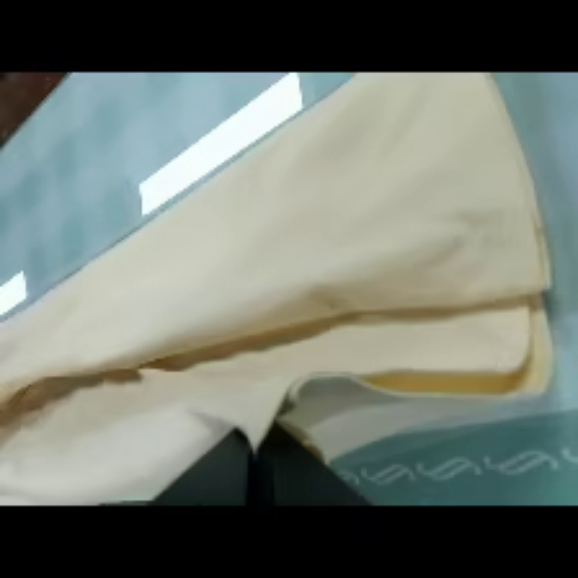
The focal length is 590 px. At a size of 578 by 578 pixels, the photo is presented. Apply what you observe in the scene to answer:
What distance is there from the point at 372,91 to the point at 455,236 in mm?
99

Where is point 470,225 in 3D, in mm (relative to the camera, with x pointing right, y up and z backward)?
(103, 45, -278)

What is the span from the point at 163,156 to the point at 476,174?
256mm

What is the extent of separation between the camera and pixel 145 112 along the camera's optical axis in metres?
0.481

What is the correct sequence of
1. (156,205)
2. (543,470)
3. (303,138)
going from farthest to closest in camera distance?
1. (156,205)
2. (303,138)
3. (543,470)

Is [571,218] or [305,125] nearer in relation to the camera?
[571,218]

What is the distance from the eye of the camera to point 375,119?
0.320m

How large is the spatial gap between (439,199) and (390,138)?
49 mm

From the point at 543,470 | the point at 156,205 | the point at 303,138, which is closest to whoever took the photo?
the point at 543,470

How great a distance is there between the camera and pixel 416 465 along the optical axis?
28.8 centimetres

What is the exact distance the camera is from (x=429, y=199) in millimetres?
292

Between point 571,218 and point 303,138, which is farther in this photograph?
point 303,138

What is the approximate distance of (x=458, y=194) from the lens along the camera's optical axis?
11.20 inches

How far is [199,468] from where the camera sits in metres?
0.151

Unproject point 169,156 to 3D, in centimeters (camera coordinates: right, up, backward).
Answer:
(-6.3, 12.7, -45.5)

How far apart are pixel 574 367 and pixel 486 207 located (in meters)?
0.081

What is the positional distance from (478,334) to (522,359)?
0.024 metres

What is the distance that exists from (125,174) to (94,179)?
0.157ft

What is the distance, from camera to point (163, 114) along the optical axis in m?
0.463

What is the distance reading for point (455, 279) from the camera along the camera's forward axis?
0.280 meters

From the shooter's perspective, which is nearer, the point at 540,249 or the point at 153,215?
the point at 540,249

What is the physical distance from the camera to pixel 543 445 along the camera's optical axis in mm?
252

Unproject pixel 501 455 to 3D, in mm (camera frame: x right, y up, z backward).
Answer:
(111, -59, -262)
